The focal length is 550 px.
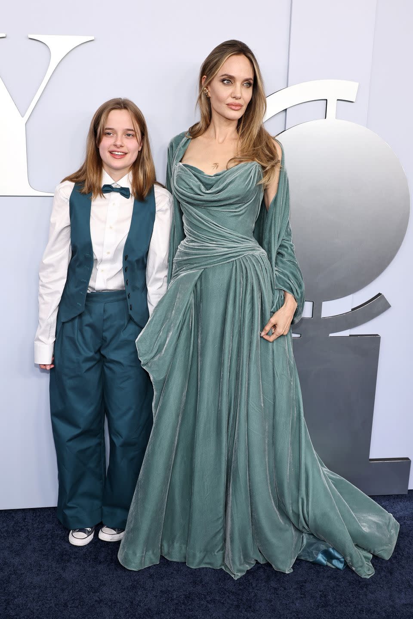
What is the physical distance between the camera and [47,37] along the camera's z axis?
6.03ft

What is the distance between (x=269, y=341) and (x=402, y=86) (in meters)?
1.10

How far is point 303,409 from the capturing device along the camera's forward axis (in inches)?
86.6

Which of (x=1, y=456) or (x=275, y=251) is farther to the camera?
(x=1, y=456)

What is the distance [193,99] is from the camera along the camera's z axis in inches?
76.8

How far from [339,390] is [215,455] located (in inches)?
26.1

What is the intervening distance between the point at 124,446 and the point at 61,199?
89cm

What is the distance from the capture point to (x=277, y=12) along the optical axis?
1.92 m

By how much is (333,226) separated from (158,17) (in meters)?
0.96

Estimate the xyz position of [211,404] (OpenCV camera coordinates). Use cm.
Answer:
(1, 31, 178)

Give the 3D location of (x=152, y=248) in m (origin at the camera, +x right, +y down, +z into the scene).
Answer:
(-0.18, -0.21, 1.87)

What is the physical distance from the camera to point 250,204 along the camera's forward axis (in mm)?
1749

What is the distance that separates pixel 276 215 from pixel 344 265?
1.45 feet

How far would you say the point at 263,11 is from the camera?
1.92 m

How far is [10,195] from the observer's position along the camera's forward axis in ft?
6.40

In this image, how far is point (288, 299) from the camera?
181 cm

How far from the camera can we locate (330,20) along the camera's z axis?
1940 millimetres

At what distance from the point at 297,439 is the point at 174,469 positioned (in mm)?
433

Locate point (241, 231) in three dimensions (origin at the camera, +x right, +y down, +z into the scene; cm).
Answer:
(11, -25, 176)

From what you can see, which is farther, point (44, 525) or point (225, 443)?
point (44, 525)
